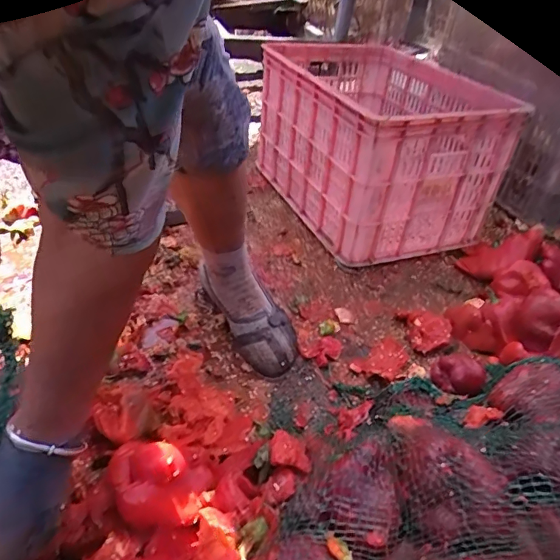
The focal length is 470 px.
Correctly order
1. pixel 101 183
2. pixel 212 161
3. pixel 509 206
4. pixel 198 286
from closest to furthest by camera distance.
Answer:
pixel 101 183, pixel 212 161, pixel 198 286, pixel 509 206

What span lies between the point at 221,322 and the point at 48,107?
545 mm

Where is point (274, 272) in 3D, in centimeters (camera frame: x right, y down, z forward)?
(-1.1, -1.4, 86.2)

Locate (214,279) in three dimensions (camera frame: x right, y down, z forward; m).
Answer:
(-0.099, 0.000, 0.710)

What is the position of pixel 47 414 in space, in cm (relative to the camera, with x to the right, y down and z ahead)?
(-17.6, 10.2, 35.3)

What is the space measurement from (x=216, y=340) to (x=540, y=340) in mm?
487

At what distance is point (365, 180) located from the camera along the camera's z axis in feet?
2.566

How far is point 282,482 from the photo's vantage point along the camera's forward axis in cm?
47.0

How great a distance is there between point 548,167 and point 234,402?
777 mm

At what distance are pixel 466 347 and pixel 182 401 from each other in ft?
1.512

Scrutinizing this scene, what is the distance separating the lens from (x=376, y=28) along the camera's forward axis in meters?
2.117

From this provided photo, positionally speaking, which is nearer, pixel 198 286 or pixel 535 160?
pixel 198 286

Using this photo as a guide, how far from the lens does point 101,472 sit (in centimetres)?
46.0

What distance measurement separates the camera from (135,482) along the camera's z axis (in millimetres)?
426

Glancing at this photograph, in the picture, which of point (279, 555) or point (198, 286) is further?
point (198, 286)

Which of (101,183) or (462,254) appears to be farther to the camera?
(462,254)

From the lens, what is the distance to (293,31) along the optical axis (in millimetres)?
1748

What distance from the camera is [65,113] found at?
8.54 inches

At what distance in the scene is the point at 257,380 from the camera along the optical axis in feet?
2.160

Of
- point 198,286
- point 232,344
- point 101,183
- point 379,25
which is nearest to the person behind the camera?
point 101,183

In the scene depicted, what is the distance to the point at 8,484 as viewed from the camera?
0.361 meters

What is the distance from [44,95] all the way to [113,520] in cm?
37.9

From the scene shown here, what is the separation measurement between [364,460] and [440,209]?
0.580 metres
